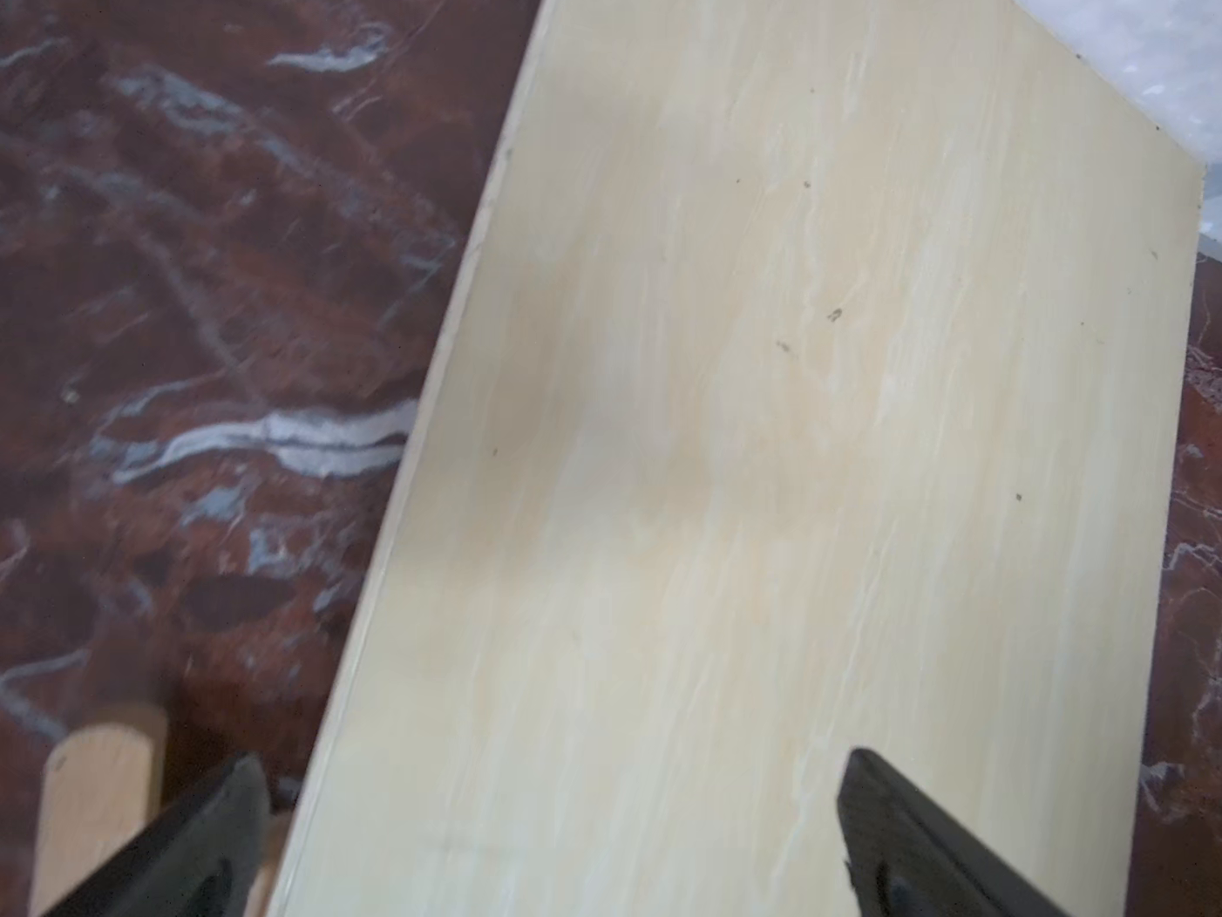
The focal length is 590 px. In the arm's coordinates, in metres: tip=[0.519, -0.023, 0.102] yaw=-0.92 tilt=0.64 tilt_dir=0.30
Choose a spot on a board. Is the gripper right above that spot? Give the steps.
Board: at (774, 525)
Going straight down, the gripper lands at: (503, 698)
Error right in the image ≈ 0.080 m
Error up in the image ≈ 0.037 m
Image right, in the arm's axes = (cos(yaw), sin(yaw)) = (cos(-0.92), sin(-0.92)) = (0.606, -0.796)
Image up, in the arm's axes = (-sin(yaw), cos(yaw)) = (0.796, 0.606)
Move = error right * image right + error up * image up = 0.080 * (0.606, -0.796) + 0.037 * (0.796, 0.606) = (0.078, -0.041) m
New position = tip + move = (0.519, -0.023) + (0.078, -0.041) = (0.597, -0.064) m
Distance to move = sqrt(0.078^2 + (-0.041)^2) = 0.088 m
Lined up (within 0.02 m)? 0.088 >= 0.02, so no
